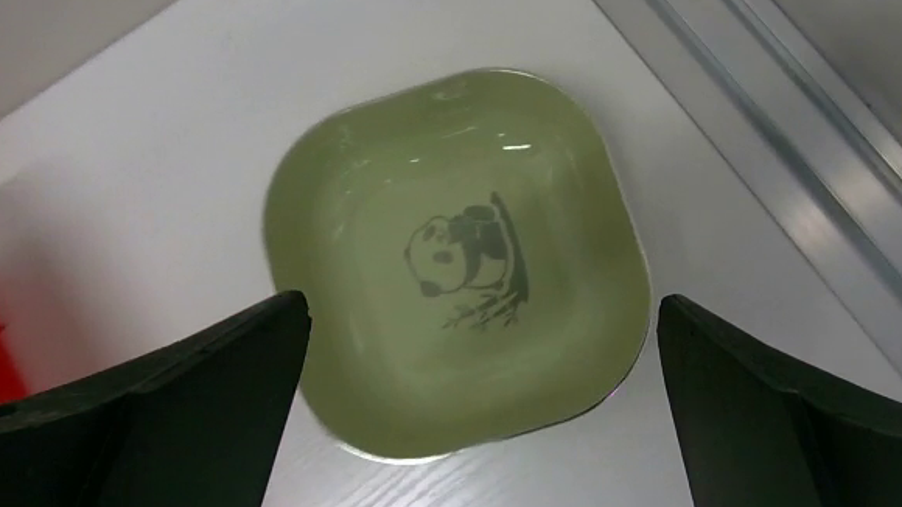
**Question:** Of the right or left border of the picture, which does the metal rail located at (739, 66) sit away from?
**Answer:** Left.

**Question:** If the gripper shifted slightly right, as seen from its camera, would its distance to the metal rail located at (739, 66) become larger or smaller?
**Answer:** Smaller.

